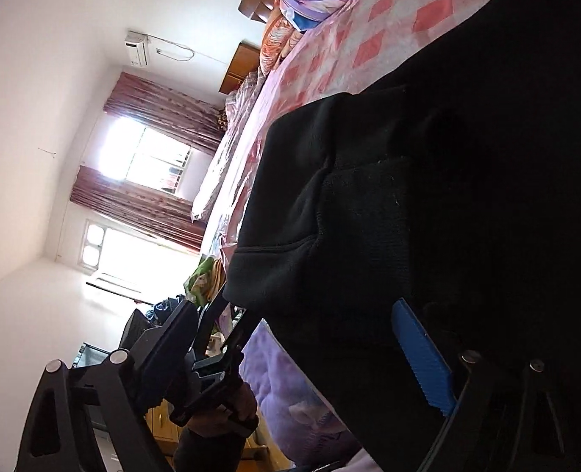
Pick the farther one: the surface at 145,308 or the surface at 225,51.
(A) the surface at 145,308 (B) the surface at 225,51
A
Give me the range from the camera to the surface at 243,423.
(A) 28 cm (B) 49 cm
A
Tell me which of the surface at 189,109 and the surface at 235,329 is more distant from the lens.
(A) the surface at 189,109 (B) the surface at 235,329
A
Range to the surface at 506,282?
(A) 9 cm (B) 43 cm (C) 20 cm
A
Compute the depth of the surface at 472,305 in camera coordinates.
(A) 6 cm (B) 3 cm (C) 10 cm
C
